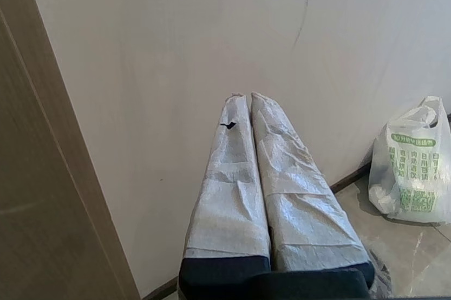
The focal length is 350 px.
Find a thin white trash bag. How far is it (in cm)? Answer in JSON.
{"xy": [413, 178], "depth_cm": 97.1}
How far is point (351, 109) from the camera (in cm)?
81.5
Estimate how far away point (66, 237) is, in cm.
27.9
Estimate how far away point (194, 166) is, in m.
0.610
